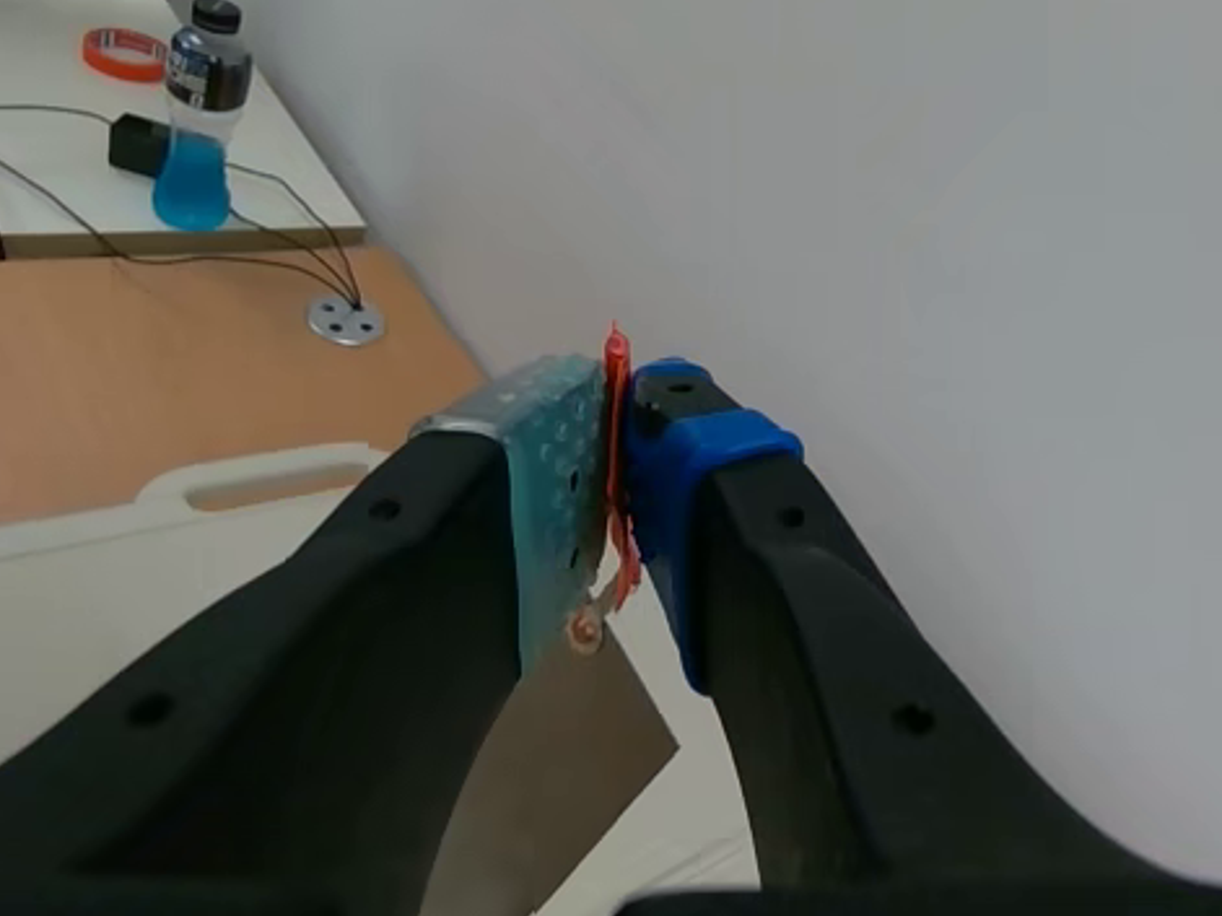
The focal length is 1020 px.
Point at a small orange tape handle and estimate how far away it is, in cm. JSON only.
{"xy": [105, 42], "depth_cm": 117.3}
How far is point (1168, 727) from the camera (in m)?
0.573
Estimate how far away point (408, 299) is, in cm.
106.4
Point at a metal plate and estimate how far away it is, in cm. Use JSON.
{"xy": [341, 323], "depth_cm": 99.2}
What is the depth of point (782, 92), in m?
0.701
